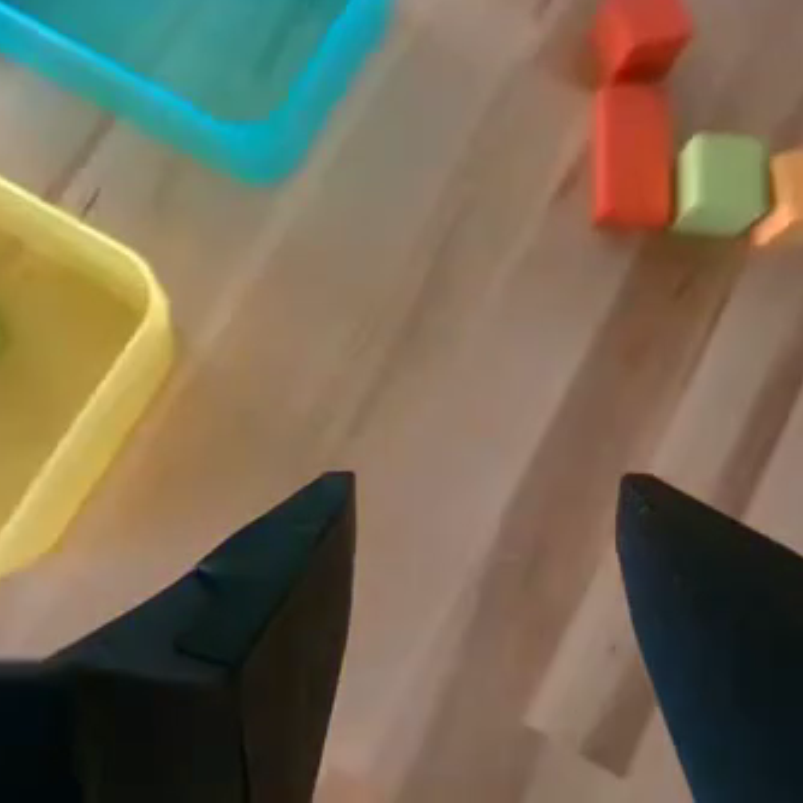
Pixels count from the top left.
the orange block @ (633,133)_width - 33 mm.
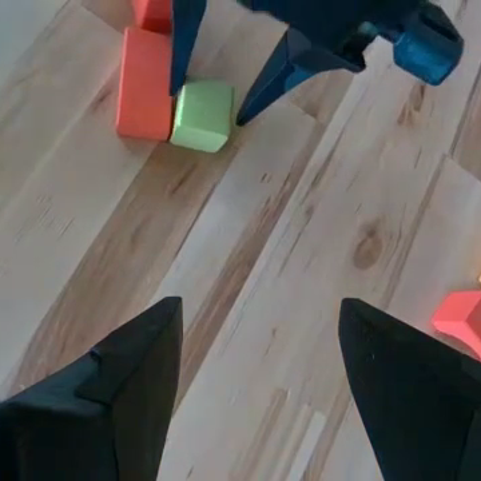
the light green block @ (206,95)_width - 31 mm.
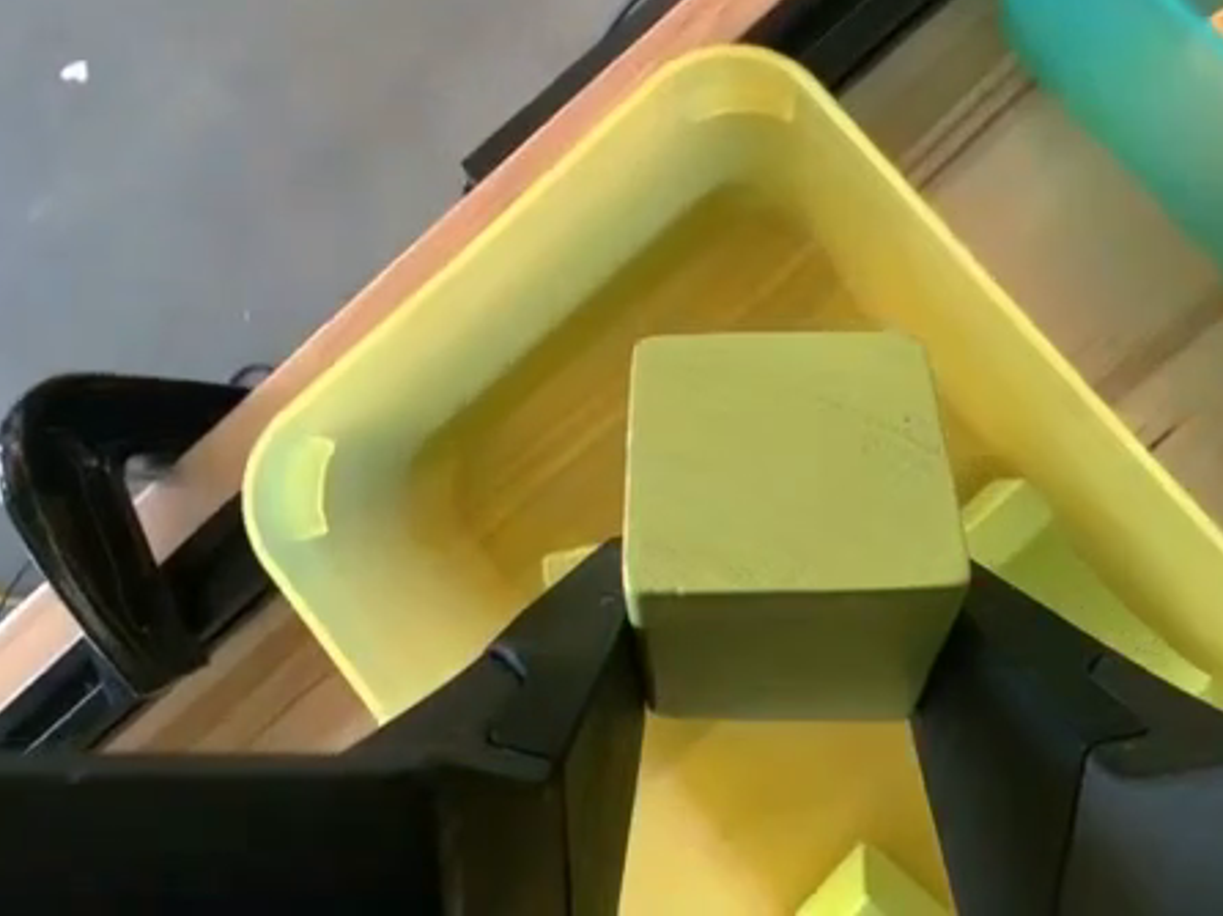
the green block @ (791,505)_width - 32 mm.
